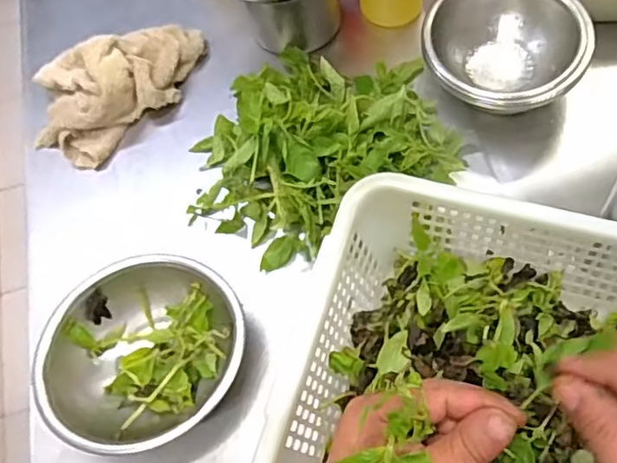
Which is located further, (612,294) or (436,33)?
(436,33)

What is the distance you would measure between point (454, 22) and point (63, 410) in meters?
0.489

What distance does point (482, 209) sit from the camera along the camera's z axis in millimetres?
455

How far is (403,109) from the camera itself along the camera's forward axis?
21.97 inches

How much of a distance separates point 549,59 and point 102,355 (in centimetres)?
50.2

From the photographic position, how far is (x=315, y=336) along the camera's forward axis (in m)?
0.424

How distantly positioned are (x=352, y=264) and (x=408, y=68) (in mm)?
273

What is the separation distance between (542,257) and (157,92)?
0.422 m

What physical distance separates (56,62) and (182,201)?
217 millimetres

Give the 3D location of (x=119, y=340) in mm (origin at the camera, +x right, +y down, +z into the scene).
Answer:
(-157, 93, 547)

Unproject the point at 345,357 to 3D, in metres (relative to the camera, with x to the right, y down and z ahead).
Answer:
(0.031, 0.096, 0.454)

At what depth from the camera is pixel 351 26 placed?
0.680 metres

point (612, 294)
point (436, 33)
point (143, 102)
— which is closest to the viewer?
point (612, 294)

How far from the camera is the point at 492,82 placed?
59.0 cm

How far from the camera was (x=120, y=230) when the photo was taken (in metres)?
0.604

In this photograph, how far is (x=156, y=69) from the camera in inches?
25.42

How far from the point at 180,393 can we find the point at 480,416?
0.290 m

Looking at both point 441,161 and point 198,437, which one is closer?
point 198,437

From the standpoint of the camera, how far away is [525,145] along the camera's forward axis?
22.86 inches

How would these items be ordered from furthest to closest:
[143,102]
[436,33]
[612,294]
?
[143,102] > [436,33] > [612,294]

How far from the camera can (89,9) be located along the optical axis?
0.747 metres

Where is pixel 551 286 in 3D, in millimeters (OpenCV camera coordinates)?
(207, 47, 472)
